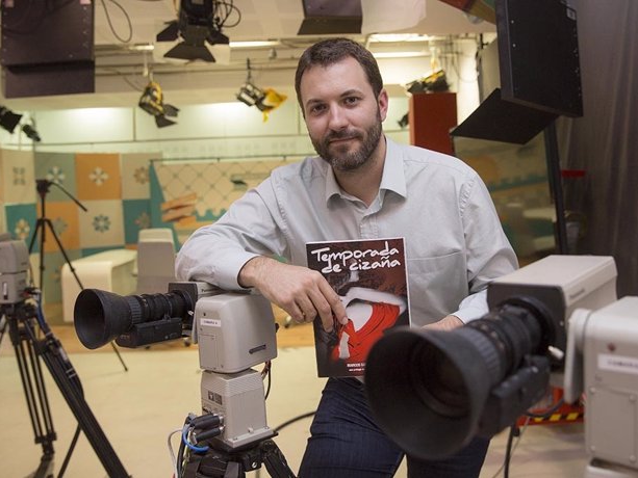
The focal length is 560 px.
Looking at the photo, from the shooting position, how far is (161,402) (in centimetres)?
341

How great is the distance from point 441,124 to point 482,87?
1219 mm

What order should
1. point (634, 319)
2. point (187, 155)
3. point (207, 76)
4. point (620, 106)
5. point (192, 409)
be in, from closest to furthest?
point (634, 319)
point (620, 106)
point (192, 409)
point (207, 76)
point (187, 155)

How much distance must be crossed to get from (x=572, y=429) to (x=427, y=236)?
2141mm

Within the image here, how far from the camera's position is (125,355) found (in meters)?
4.53

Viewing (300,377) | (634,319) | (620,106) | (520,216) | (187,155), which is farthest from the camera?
(187,155)

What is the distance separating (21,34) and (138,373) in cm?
235

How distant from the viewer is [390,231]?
130cm

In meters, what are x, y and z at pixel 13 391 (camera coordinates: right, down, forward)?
(-2.04, 1.02, 3.72)

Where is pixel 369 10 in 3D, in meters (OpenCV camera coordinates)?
(0.27, -1.20, 2.92)

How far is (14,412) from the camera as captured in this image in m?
3.34

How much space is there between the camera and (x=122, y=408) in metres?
3.33

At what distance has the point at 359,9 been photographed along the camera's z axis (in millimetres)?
2759

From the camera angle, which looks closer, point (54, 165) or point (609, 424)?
point (609, 424)

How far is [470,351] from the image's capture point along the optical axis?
0.59 meters

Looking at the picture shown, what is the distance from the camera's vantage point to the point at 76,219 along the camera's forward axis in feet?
23.5

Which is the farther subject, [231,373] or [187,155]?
[187,155]

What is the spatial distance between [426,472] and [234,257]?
61 centimetres

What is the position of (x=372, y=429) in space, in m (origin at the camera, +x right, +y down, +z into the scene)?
(0.12, 0.43, 1.24)

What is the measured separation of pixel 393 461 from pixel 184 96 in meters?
6.48

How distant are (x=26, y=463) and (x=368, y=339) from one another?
230cm

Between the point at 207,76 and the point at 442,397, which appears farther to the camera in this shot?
the point at 207,76

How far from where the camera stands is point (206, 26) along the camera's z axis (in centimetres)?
300
